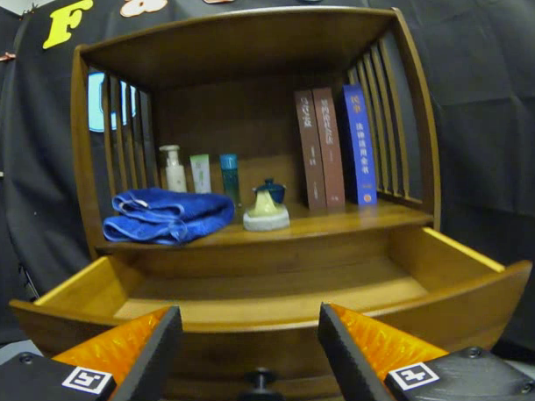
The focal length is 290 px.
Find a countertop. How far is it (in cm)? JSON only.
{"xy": [332, 219], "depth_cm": 45.6}
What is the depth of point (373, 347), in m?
0.09
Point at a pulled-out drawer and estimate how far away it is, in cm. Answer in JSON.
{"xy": [262, 297], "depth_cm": 41.9}
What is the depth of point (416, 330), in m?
0.18
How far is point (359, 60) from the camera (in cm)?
54.8
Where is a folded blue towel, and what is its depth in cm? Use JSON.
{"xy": [165, 215], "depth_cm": 43.3}
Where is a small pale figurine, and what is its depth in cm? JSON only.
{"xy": [267, 214], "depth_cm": 44.7}
